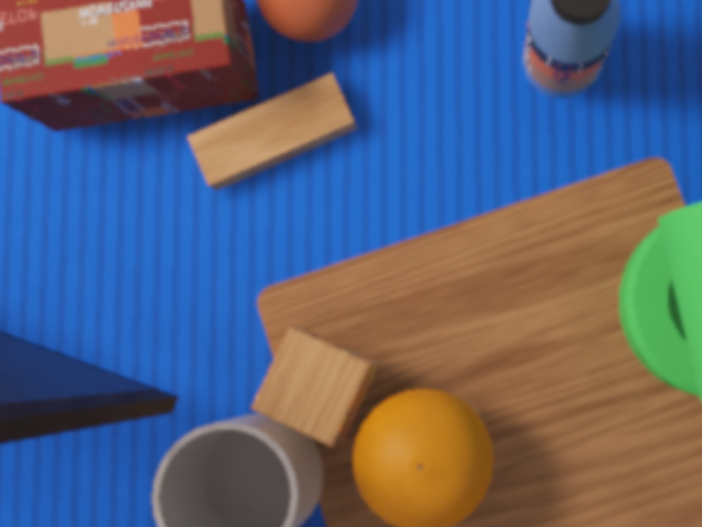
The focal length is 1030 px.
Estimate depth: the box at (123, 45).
0.556 m
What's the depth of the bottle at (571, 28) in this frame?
0.495 m
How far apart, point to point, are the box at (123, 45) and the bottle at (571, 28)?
0.235 m
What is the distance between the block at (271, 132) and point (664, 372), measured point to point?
0.258 m
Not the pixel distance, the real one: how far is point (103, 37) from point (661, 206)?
0.322 m
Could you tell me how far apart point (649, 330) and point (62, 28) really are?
0.351 m
